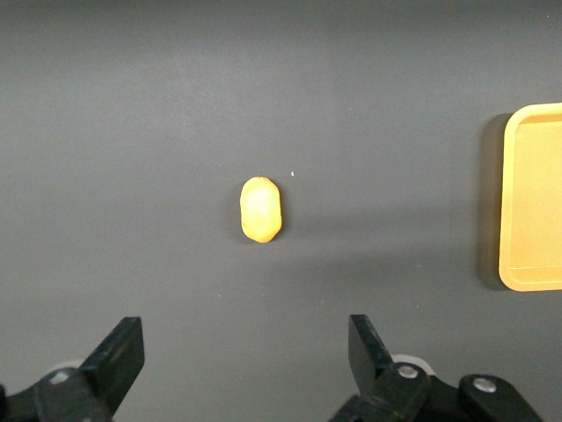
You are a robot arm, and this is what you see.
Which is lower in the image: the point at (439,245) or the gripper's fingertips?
The gripper's fingertips

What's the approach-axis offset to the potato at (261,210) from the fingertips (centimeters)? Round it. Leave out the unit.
32

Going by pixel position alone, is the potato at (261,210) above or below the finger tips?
Above

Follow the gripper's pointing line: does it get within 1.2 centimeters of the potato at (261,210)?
No

